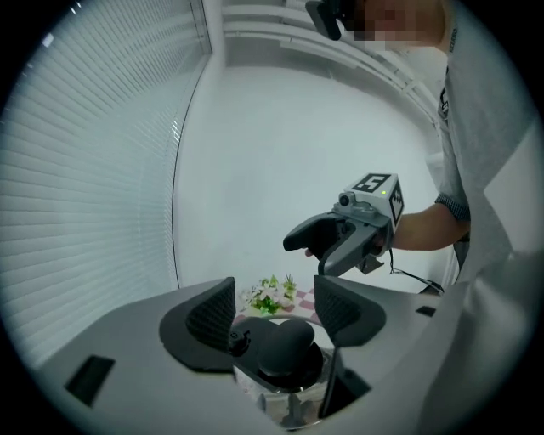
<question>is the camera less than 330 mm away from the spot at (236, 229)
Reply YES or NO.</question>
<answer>NO</answer>
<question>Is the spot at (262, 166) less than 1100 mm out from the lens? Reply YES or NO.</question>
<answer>YES</answer>
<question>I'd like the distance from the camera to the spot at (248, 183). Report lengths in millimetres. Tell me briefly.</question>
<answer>Roughly 782 mm.</answer>
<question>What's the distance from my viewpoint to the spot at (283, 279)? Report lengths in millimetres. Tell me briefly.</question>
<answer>Approximately 790 mm.</answer>
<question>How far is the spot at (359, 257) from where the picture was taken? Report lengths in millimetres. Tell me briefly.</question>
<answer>Roughly 124 mm.</answer>
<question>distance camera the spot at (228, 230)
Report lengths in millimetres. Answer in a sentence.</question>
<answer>Its depth is about 770 mm.</answer>
